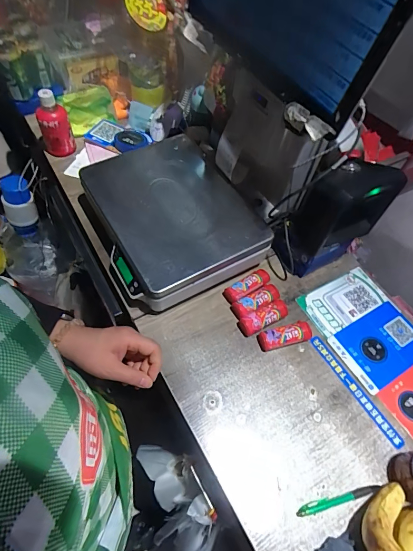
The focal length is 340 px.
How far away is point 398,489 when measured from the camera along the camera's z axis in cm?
48.1

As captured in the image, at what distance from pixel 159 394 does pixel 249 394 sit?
57.0cm

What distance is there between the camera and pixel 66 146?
83.4 cm

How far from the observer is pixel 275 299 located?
0.651 meters

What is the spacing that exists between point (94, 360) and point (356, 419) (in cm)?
44.2

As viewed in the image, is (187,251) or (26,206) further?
(26,206)

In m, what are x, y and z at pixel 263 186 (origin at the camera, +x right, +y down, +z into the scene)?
(0.120, -0.187, 0.731)

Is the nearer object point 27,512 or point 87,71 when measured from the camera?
point 27,512

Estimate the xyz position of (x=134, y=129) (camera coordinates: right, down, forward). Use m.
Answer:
(-0.189, -0.379, 0.905)

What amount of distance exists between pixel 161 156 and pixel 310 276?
407mm

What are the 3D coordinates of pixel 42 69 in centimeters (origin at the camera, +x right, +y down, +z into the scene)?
(-42.5, -53.0, 89.7)

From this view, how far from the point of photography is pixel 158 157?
0.738 metres

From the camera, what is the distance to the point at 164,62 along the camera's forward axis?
3.251ft

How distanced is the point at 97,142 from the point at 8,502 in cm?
83.9

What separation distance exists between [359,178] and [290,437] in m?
0.438

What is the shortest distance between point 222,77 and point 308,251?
435mm

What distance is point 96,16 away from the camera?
88.1 centimetres

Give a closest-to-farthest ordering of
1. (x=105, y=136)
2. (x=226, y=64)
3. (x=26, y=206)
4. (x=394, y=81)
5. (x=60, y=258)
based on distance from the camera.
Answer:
(x=394, y=81) → (x=226, y=64) → (x=105, y=136) → (x=26, y=206) → (x=60, y=258)

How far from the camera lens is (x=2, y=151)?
124.4 cm

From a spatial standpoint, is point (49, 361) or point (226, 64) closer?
point (49, 361)

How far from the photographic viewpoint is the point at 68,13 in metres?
1.106

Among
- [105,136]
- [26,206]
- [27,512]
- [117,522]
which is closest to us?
[27,512]

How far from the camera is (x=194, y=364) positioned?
586 mm
